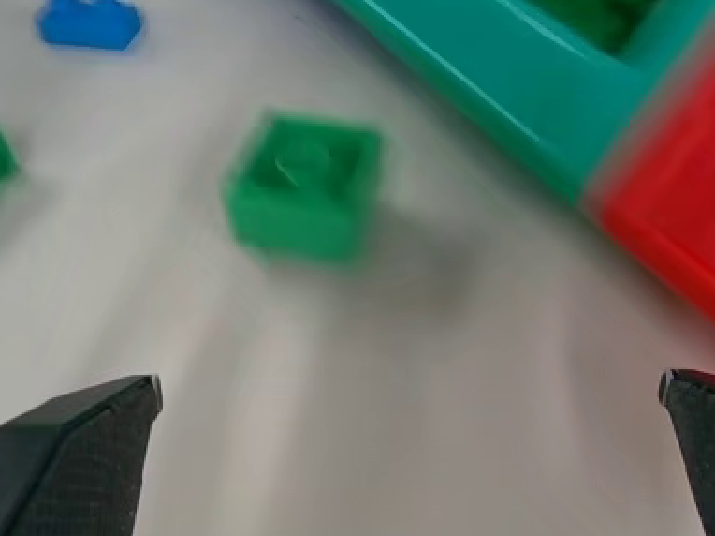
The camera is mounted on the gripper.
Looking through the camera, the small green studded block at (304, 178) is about 0.177 metres away.
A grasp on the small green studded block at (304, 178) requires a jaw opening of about 0.035 metres.
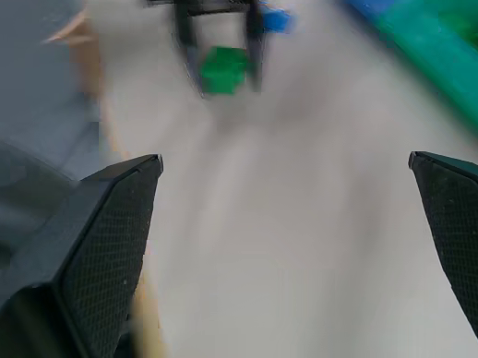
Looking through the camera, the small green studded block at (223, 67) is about 0.230 metres away.
